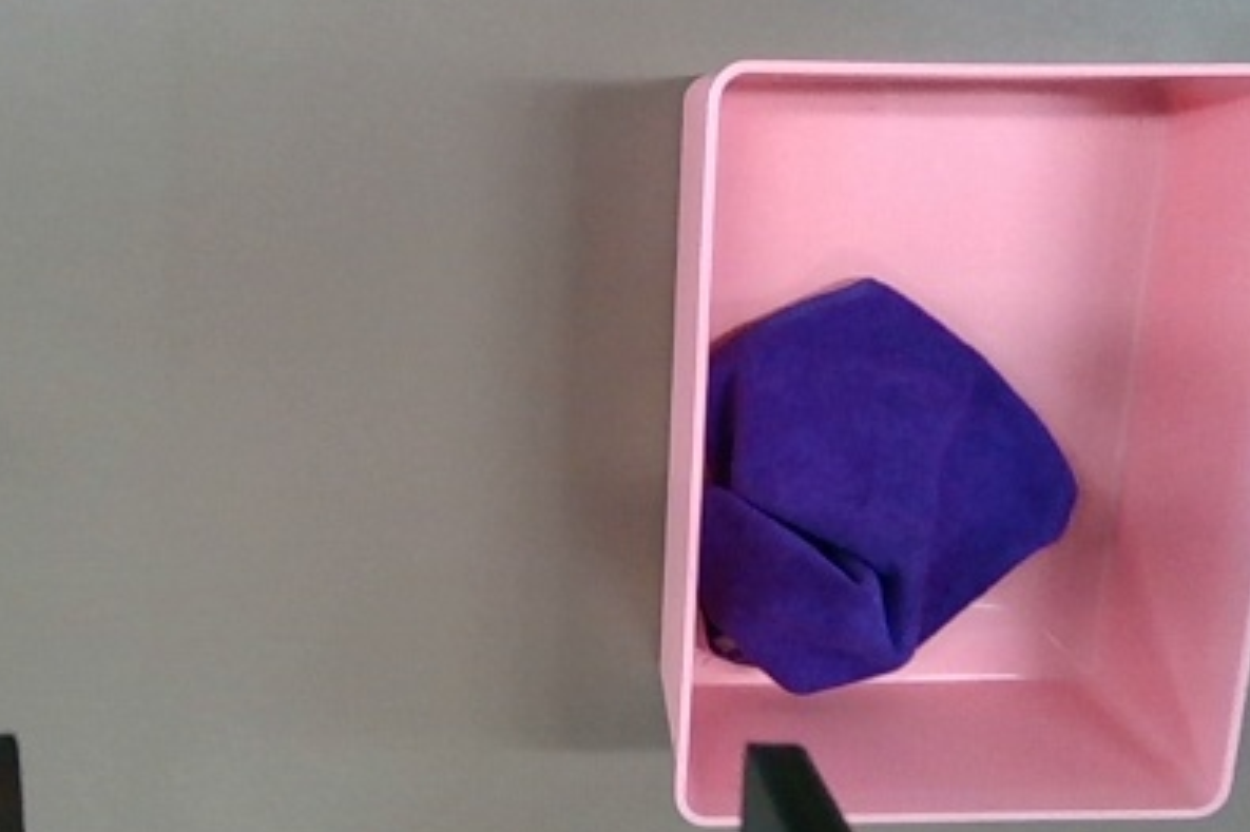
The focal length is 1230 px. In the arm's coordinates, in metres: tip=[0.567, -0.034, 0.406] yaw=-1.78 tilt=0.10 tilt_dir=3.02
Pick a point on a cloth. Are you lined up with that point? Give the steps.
Cloth: at (887, 476)
Spot straight below the gripper: (436, 267)
Gap right in the picture: about 0.203 m
Gap up in the picture: about -0.094 m
Picture right, in the arm's axes = (cos(yaw), sin(yaw)) = (cos(-1.78), sin(-1.78)) = (-0.208, -0.978)
Picture up, in the arm's axes = (-sin(yaw), cos(yaw)) = (0.978, -0.208)
Move = gap right * picture right + gap up * picture up = 0.203 * (-0.208, -0.978) + (-0.094) * (0.978, -0.208) = (-0.134, -0.179) m
Target = tip + move = (0.567, -0.034) + (-0.134, -0.179) = (0.433, -0.213) m
Distance to move = sqrt((-0.134)^2 + (-0.179)^2) = 0.224 m
Lined up (within 0.02 m)? 0.224 >= 0.02, so no
